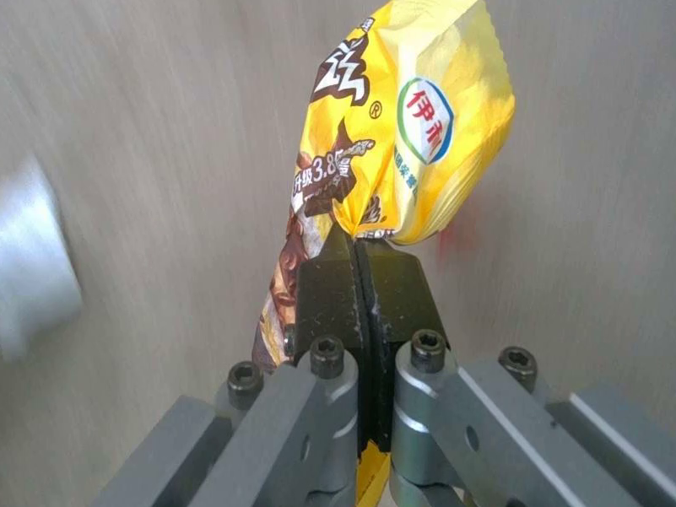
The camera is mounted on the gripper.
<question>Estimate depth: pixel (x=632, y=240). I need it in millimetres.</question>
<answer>about 299 mm</answer>
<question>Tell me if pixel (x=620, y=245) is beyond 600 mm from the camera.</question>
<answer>no</answer>
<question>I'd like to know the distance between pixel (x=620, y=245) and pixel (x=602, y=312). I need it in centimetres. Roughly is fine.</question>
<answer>about 4 cm</answer>
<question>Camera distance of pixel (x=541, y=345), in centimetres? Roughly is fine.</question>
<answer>about 30 cm</answer>
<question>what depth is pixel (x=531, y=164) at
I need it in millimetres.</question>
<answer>about 318 mm</answer>
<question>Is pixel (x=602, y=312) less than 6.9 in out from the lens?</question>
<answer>no</answer>
